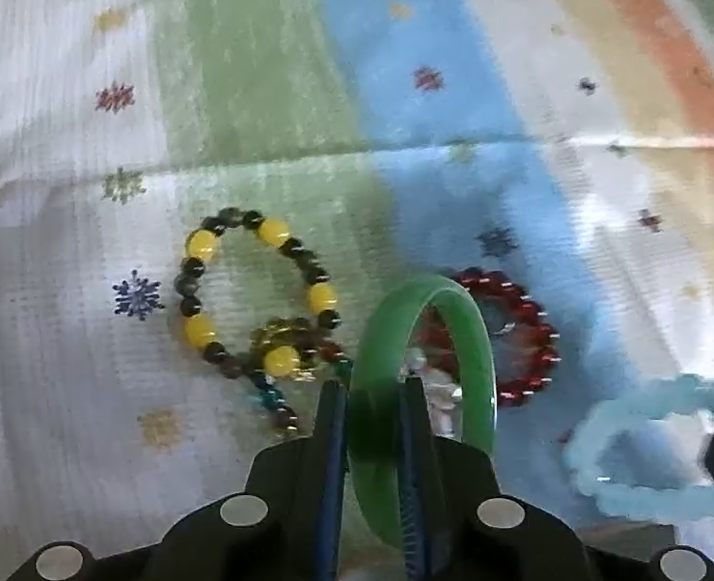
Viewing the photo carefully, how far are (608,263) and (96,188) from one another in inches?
11.49

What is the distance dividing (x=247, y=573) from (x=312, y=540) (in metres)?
0.010

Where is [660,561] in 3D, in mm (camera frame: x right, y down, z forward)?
(40, 36, 65)

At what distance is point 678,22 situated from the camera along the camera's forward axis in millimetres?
530

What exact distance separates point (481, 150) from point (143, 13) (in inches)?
8.76

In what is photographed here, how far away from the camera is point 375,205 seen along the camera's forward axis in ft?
1.011

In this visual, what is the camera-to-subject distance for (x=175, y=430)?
0.232m

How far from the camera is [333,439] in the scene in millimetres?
101

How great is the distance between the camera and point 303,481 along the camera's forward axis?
90mm

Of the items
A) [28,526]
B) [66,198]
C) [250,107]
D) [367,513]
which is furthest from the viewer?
[250,107]

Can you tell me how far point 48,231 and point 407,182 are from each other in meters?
0.188

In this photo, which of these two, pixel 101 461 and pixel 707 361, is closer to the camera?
pixel 101 461

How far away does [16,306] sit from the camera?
8.97 inches

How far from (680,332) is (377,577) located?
0.243m

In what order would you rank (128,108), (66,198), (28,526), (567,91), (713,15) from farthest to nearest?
(713,15) → (567,91) → (128,108) → (66,198) → (28,526)

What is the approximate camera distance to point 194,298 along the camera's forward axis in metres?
0.254

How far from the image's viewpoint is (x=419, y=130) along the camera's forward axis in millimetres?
337

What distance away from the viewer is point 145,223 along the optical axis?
0.264m

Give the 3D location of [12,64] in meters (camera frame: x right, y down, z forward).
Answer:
(-0.193, -0.123, 0.272)

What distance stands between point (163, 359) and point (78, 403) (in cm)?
4.2

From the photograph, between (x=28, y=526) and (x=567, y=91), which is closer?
(x=28, y=526)

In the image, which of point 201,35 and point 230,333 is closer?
point 230,333

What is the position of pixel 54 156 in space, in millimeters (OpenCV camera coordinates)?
(-150, -64, 261)
